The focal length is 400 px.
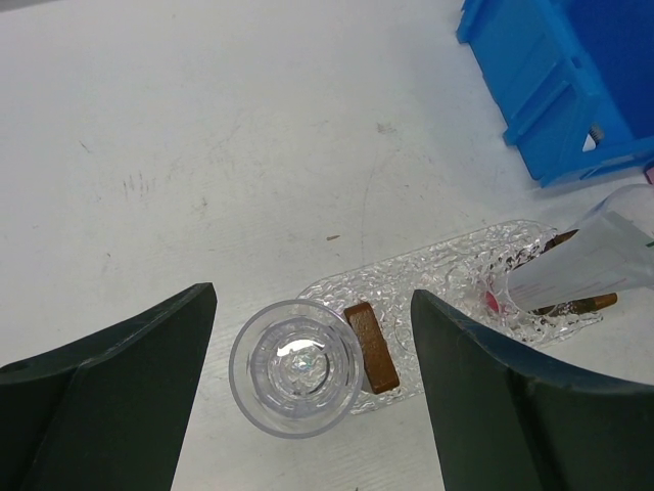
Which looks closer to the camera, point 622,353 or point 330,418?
point 330,418

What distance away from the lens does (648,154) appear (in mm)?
369

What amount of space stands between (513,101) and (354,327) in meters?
0.287

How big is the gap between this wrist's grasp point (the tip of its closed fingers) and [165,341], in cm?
5.8

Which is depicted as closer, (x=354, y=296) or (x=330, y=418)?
(x=330, y=418)

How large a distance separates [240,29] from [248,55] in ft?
0.122

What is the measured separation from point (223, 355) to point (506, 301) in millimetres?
233

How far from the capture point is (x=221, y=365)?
0.334 meters

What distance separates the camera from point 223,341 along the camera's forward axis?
340 millimetres

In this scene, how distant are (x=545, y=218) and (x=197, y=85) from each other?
0.373m

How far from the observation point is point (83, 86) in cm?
40.4

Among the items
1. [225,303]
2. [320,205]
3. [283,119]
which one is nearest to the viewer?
[225,303]

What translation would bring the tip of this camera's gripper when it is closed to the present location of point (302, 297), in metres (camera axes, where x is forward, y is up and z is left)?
(0.203, -0.024, 0.014)

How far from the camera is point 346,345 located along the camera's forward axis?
0.257 m

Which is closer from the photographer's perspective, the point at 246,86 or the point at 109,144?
the point at 109,144

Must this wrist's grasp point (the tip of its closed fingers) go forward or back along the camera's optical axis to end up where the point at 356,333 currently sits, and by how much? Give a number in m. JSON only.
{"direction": "forward", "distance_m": 0.116}

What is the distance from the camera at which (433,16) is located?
1.490 ft

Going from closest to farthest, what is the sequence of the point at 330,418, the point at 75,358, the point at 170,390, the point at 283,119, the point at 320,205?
the point at 75,358 → the point at 170,390 → the point at 330,418 → the point at 320,205 → the point at 283,119

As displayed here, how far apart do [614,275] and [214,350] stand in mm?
287

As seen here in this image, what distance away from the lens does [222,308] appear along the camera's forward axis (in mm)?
348

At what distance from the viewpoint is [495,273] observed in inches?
12.88

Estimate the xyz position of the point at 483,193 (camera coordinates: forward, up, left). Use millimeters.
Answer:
(393, 55, -156)

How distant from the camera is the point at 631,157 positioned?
360 millimetres

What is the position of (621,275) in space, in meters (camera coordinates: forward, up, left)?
(0.213, -0.014, -0.159)

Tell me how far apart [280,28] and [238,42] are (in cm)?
4.9

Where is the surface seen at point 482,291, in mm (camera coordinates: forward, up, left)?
(362, -37, -143)

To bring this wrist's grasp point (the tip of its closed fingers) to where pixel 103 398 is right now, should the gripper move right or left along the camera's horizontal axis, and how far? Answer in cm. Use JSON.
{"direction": "left", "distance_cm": 3.8}
